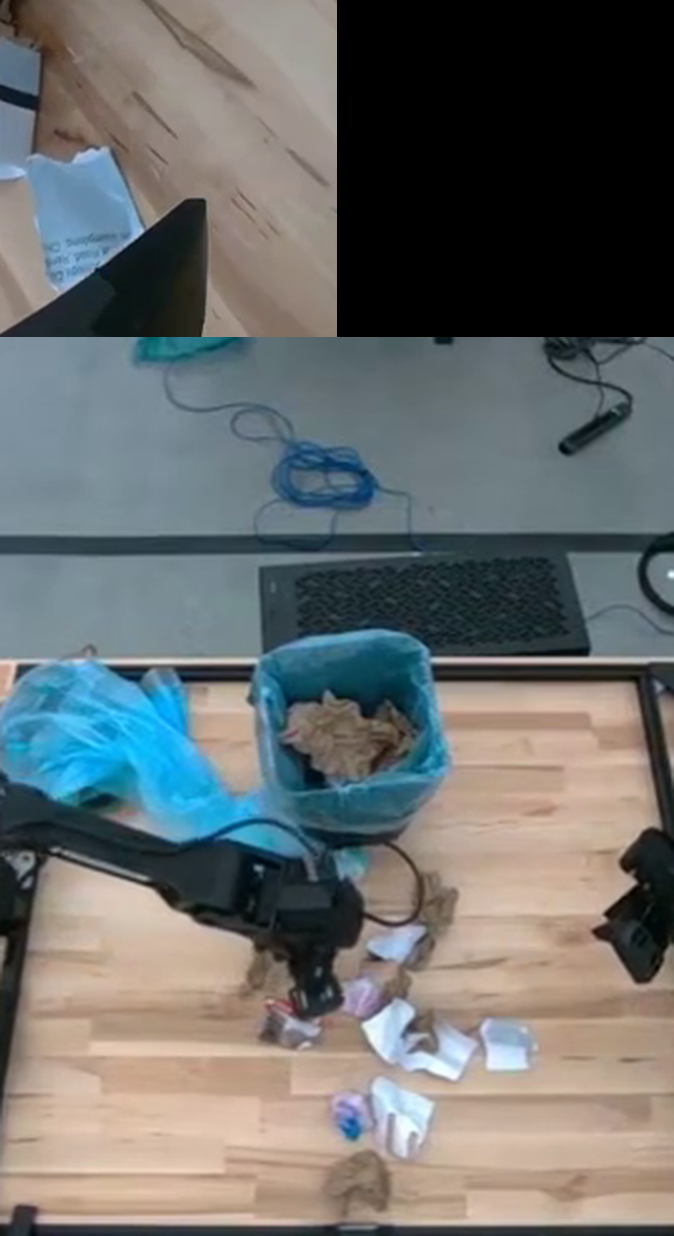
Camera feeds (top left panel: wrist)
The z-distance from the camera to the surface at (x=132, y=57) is thirty centimetres.
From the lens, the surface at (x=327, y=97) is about twenty-five centimetres away.
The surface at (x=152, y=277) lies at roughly eight centimetres from the camera.
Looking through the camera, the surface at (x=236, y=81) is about twenty-seven centimetres away.
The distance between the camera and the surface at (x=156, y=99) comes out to twenty-nine centimetres.
